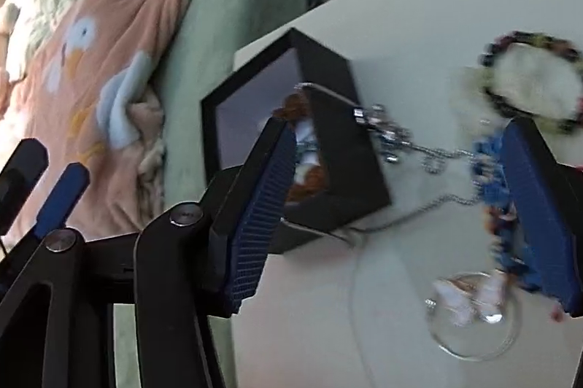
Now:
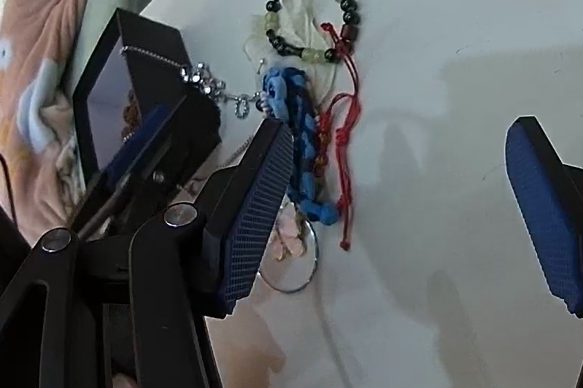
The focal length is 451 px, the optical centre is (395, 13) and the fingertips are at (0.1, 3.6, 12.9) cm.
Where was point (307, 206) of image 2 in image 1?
[531, 278]
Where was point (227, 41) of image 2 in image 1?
[414, 85]
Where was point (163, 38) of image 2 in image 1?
[333, 69]
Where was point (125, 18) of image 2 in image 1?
[297, 43]
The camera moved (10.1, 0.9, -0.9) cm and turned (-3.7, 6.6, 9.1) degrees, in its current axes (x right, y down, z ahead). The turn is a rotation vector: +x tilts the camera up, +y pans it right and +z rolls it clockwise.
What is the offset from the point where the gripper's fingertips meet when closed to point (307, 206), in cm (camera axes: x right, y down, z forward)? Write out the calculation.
In image 1: (531, 278)
Lens distortion: too large to triangulate
Depth by eye ~ 19.5 cm
Right of the camera ~ -4.1 cm
Down from the camera ~ 9.0 cm
From the fingertips = (right, down, depth) - fingertips = (-4.1, 9.0, 19.5) - (0.1, 3.6, 12.9) = (-4.2, 5.4, 6.6) cm
Would closing now pinch that exact spot? no
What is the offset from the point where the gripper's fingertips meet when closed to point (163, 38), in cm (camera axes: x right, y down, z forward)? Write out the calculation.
In image 1: (333, 69)
Lens distortion: too large to triangulate
Depth by eye ~ 30.0 cm
Right of the camera ~ -17.1 cm
Down from the camera ~ 1.8 cm
From the fingertips = (right, down, depth) - fingertips = (-17.1, 1.8, 30.0) - (0.1, 3.6, 12.9) = (-17.2, -1.8, 17.1) cm
Would closing now pinch that exact spot? no
